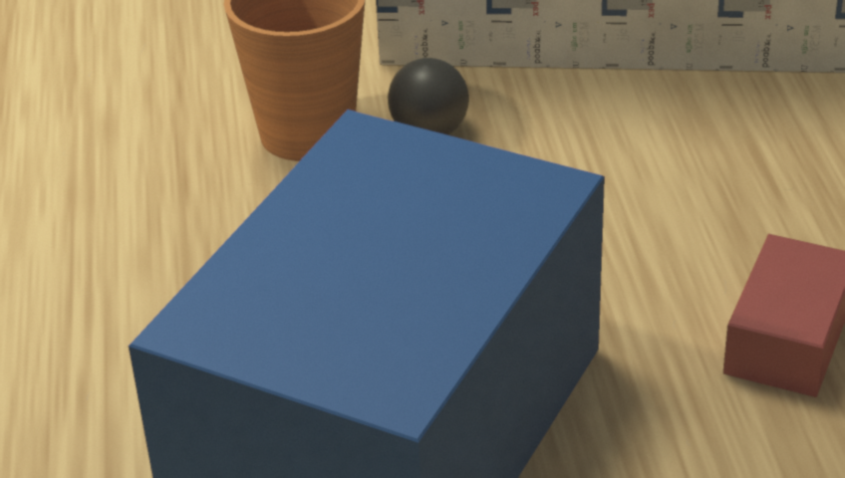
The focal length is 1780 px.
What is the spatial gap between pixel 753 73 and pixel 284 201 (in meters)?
0.323

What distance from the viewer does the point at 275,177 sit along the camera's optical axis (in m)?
0.851

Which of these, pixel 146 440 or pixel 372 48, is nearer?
pixel 146 440

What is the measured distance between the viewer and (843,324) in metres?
0.750

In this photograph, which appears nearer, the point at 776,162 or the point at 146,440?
the point at 146,440

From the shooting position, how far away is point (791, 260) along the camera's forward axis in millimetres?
744

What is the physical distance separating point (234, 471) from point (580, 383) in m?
0.164

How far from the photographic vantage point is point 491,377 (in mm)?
630

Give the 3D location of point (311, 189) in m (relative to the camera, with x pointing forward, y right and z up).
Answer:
(0.689, -0.043, 0.019)

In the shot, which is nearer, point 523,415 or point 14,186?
point 523,415

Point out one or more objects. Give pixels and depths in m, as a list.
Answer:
- cup (297, 67): 0.818 m
- ball (428, 96): 0.844 m

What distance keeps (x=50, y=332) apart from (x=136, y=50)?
0.744 feet

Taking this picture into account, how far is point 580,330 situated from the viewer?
0.714m

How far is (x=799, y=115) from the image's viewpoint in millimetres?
877

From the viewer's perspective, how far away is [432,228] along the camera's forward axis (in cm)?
66.7

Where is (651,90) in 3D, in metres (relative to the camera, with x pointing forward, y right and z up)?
(0.899, 0.116, 0.075)

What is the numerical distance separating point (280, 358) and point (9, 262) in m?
0.241

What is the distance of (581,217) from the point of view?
676 mm
